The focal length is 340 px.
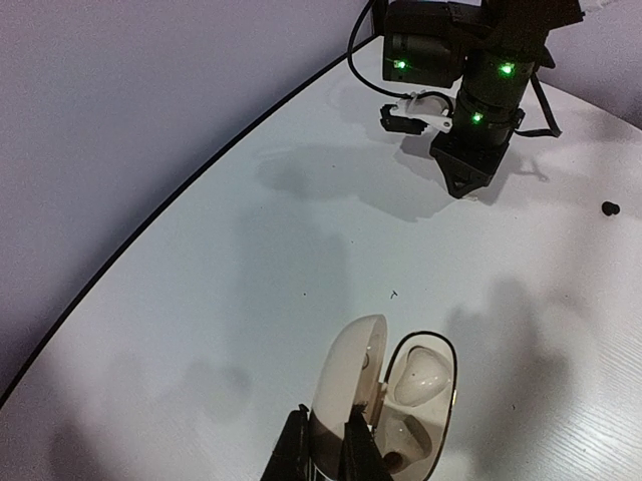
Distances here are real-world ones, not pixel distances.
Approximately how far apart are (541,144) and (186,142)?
533mm

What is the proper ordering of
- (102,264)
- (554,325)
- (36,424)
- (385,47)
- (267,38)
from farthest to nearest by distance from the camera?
(267,38) > (102,264) > (36,424) > (554,325) > (385,47)

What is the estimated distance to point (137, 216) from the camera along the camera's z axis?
483 millimetres

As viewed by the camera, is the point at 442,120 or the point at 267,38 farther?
the point at 267,38

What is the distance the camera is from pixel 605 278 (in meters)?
0.291

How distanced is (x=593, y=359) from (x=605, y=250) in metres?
0.139

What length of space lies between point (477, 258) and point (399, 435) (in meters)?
0.295

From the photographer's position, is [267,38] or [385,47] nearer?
[385,47]

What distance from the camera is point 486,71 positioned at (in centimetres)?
21.8

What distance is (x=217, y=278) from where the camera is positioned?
39.4cm

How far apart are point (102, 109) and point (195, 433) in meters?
0.396

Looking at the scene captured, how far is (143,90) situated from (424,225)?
15.68 inches

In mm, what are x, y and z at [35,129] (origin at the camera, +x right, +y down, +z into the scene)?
(-328, -133, 301)

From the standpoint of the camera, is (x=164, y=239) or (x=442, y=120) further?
(x=164, y=239)

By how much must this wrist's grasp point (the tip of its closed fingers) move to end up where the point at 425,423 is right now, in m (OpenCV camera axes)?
(0.033, 0.003, 0.002)

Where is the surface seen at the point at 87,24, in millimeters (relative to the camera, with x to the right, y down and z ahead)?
(-263, -254, 286)

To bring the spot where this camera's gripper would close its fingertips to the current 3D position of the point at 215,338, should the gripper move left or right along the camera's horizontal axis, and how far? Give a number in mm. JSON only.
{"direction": "left", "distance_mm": 108}

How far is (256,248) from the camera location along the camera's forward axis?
40.7 centimetres

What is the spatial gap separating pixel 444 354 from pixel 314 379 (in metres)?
0.231

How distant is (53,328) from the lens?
42.1 centimetres

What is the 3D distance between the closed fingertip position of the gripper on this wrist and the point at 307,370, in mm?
236

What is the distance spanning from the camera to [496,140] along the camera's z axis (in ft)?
0.911

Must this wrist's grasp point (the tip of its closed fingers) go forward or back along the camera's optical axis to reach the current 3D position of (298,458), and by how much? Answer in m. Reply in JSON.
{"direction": "back", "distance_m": 0.025}

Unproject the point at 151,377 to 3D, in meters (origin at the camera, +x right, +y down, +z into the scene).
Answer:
(-0.181, 0.153, 0.339)

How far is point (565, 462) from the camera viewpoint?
0.210 meters

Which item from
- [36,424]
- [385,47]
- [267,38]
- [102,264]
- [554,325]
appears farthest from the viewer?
[267,38]

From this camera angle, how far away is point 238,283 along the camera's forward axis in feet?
1.265
